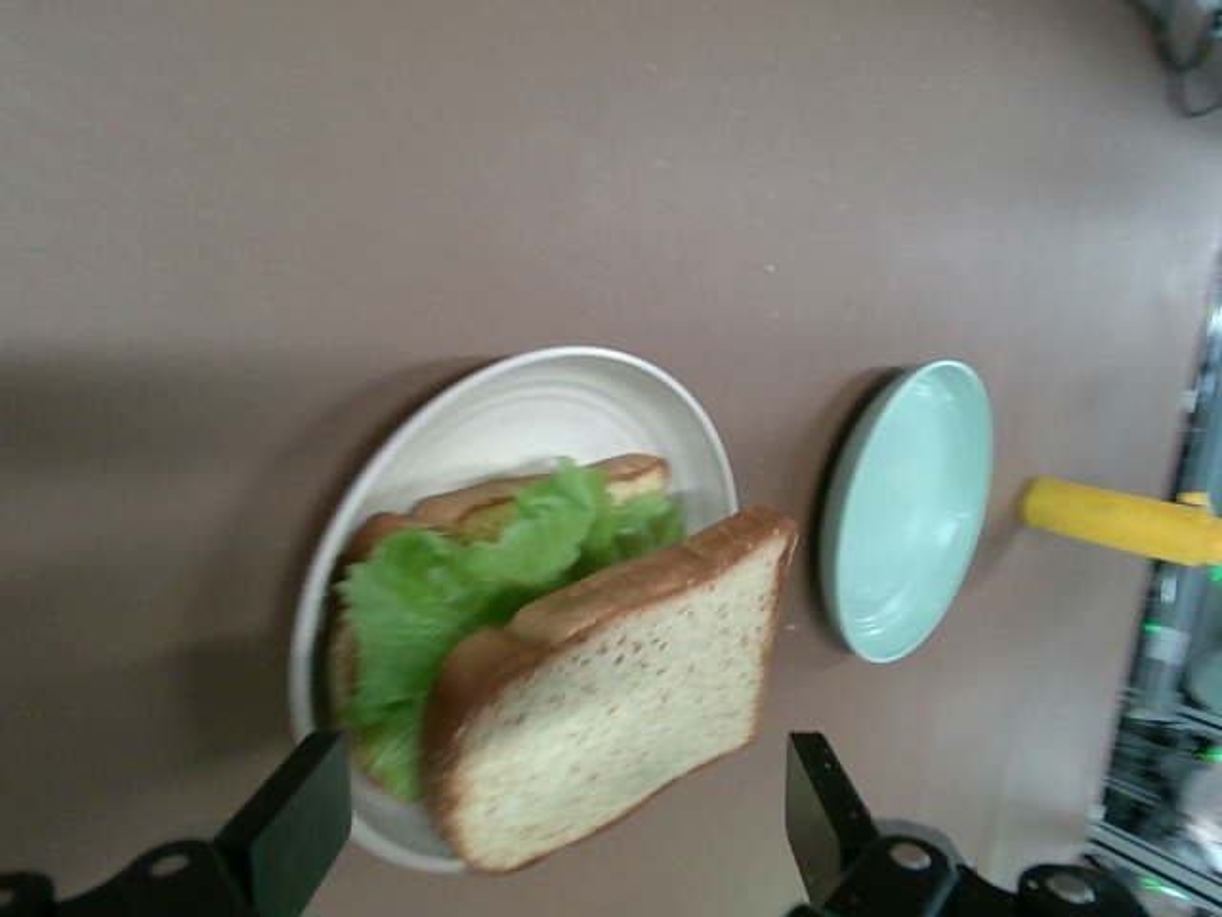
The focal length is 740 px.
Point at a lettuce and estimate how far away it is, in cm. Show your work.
Location: (426, 591)
Edges: (343, 721), (598, 472)
Size in pixels = √((598 − 343)² + (721 − 472)²) = 356 px
Actual size ≈ 11.9 cm
Depth = focal length × actual size ÷ size in pixels = 740 × 11.9 ÷ 356 = 24.7 cm
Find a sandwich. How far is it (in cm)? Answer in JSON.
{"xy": [545, 654], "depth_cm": 22.1}
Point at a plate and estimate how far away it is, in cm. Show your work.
Location: (913, 467)
Edges: (867, 659), (941, 361)
Size in pixels = √((941 − 867)² + (659 − 361)²) = 307 px
Actual size ≈ 19.4 cm
Depth = focal length × actual size ÷ size in pixels = 740 × 19.4 ÷ 307 = 46.8 cm
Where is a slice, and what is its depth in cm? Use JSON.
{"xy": [621, 682], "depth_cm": 24.7}
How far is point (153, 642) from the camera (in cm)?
21.0
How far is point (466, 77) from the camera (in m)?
0.24
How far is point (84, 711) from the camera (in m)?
0.20
